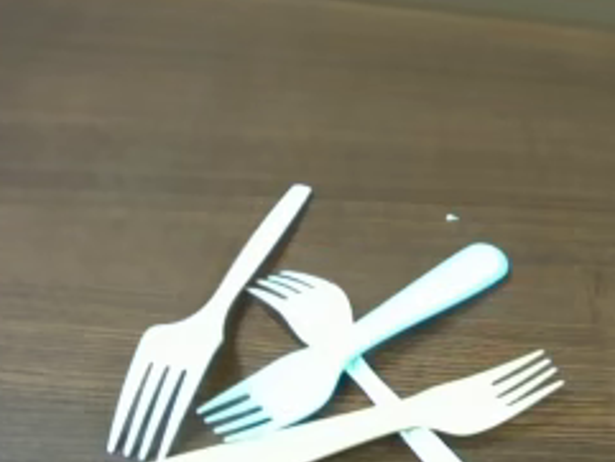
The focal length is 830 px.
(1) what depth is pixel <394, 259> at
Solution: 14.8 inches
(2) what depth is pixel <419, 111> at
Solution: 18.9 inches
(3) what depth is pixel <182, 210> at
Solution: 16.1 inches
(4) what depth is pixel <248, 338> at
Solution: 13.4 inches
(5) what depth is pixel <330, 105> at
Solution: 19.1 inches
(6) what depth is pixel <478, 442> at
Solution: 11.5 inches
